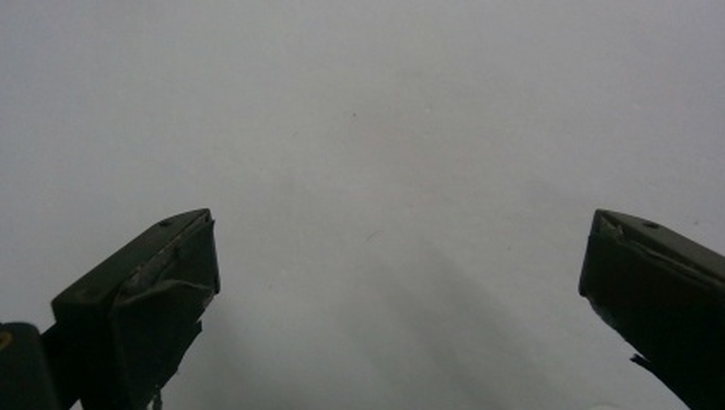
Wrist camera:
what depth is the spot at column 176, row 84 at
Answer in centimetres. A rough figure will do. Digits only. 18
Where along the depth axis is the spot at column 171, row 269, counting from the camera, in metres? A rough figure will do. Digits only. 0.07
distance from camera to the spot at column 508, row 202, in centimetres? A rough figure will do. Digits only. 15
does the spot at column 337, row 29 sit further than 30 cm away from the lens no
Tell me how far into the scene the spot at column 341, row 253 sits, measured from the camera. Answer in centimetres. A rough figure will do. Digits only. 15
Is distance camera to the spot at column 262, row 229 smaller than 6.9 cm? no
